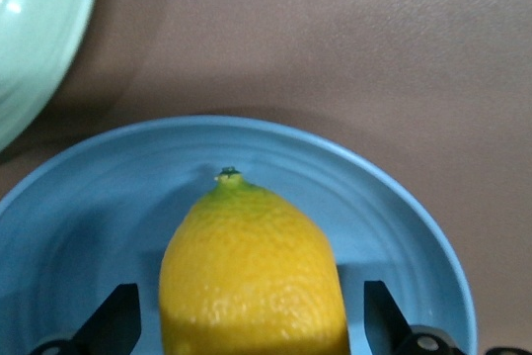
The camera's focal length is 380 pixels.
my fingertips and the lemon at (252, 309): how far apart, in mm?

65

